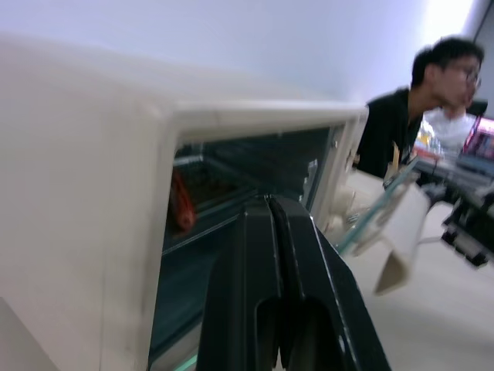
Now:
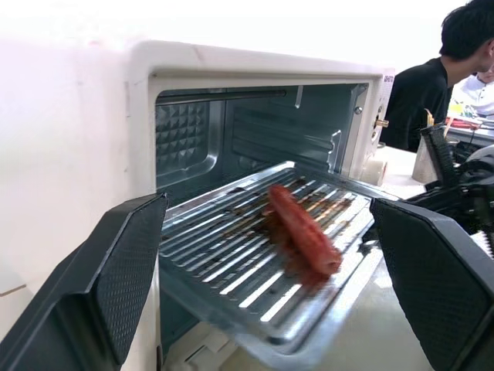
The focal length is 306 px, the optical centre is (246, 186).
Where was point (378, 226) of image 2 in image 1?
on the gripper
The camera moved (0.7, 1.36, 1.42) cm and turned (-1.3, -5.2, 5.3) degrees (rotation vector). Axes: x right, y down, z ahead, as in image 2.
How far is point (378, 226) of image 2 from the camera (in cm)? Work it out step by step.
Match in image 1: it moves with the camera, so can't triangulate
Depth ≈ 9.9 cm
